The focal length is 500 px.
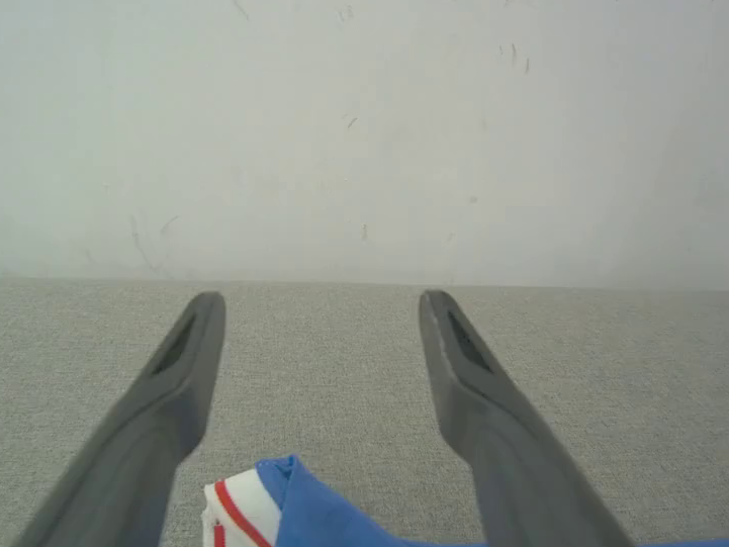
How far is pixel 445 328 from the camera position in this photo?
0.09 meters

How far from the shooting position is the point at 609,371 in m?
0.38

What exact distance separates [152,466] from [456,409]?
4.6 cm

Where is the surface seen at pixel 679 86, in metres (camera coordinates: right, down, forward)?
(0.360, -0.213, 0.566)

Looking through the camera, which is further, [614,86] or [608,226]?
[608,226]

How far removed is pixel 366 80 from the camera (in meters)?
0.52

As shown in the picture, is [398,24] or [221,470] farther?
[398,24]

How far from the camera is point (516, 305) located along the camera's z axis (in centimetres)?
46.6

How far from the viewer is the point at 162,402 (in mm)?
78

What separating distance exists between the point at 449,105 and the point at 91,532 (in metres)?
0.54

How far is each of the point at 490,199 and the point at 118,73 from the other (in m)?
0.44

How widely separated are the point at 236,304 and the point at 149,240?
0.23 meters

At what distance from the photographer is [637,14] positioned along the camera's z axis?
1.690ft

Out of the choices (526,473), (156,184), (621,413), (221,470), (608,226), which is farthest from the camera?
(608,226)

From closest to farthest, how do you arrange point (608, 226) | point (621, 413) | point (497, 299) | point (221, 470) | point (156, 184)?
point (221, 470)
point (621, 413)
point (497, 299)
point (156, 184)
point (608, 226)

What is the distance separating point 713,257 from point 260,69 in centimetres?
65.2

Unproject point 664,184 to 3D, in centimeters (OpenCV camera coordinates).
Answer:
(37.5, -11.1, 63.2)

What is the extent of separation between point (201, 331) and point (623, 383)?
13.72 inches

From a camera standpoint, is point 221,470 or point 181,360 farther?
point 221,470

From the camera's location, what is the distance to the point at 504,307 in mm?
459

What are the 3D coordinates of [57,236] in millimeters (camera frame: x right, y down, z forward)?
(-358, -43, 564)

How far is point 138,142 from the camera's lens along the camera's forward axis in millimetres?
519

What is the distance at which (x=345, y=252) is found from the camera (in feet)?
2.04
